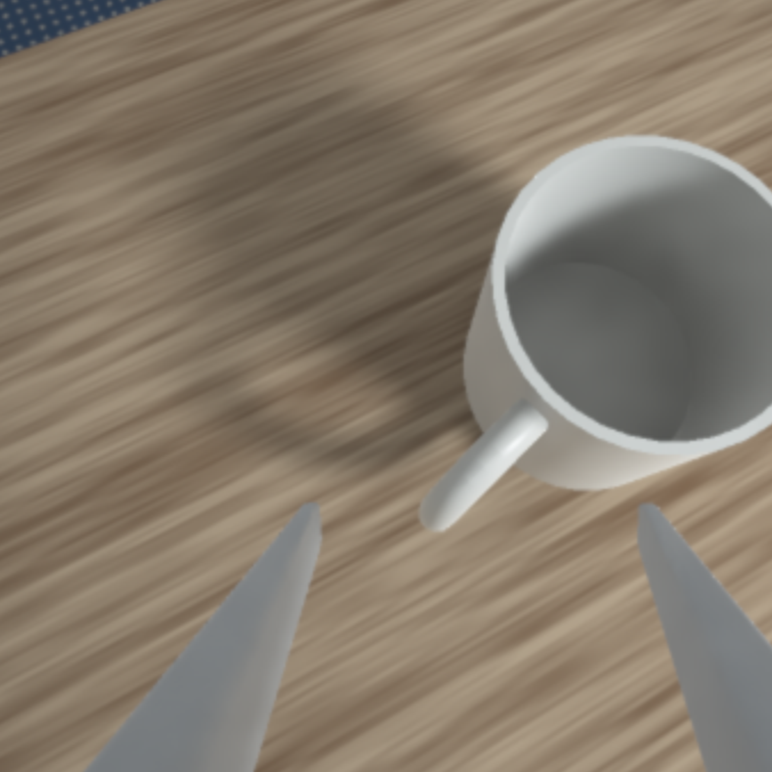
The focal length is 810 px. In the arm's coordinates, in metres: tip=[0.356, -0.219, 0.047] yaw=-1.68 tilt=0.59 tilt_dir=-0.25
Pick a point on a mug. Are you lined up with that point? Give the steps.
Mug: at (633, 320)
Spot straight below the gripper: (438, 544)
Offset right in the image ~ 0.067 m
Offset up in the image ~ 0.075 m
Image right, in the arm's axes = (cos(yaw), sin(yaw)) = (cos(-1.68), sin(-1.68)) = (-0.109, -0.994)
Image up, in the arm's axes = (-sin(yaw), cos(yaw)) = (0.994, -0.109)
Move = offset right * image right + offset up * image up = 0.067 * (-0.109, -0.994) + 0.075 * (0.994, -0.109) = (0.067, -0.075) m
Target = tip + move = (0.356, -0.219) + (0.067, -0.075) = (0.423, -0.294) m
Distance to move = sqrt(0.067**2 + (-0.075)**2) = 0.101 m
Lined up (within 0.02 m)? 0.101 >= 0.02, so no
